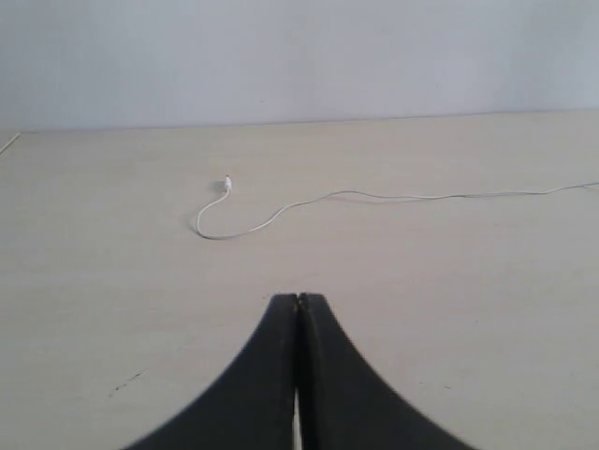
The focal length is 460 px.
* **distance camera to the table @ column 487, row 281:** 39.3 cm
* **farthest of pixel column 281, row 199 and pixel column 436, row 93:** pixel column 436, row 93
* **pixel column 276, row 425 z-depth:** 6.3 cm
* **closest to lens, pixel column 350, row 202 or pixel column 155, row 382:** pixel column 155, row 382
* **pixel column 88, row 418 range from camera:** 30.3 cm
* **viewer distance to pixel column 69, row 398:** 31.5 cm
